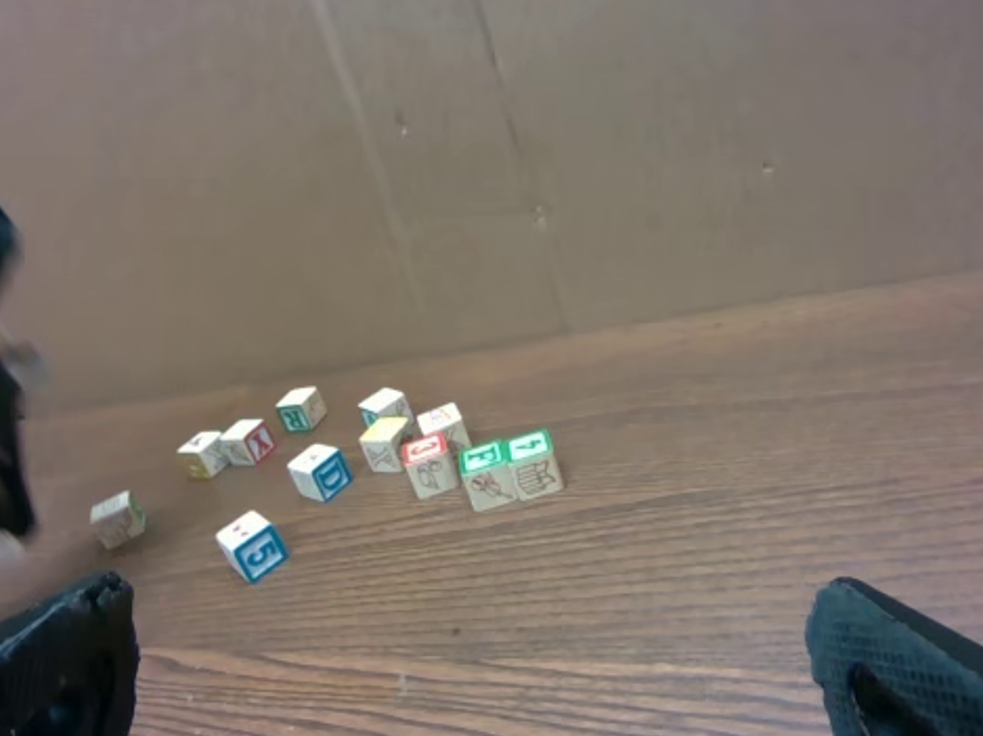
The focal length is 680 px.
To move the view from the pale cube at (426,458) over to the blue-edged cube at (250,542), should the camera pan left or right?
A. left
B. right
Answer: A.
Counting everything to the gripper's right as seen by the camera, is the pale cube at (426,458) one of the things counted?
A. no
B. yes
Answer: A.
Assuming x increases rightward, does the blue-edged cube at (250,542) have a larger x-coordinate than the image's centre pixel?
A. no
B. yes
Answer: A.
